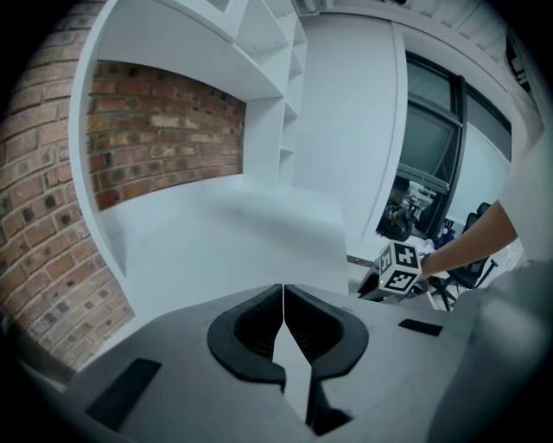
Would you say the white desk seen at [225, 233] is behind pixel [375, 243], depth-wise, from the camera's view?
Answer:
nope
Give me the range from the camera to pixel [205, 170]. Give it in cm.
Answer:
58.5
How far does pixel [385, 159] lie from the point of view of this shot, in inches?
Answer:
34.7
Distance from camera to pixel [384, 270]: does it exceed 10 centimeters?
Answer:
yep
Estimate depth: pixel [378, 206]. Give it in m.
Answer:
1.051
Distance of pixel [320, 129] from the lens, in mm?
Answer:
955
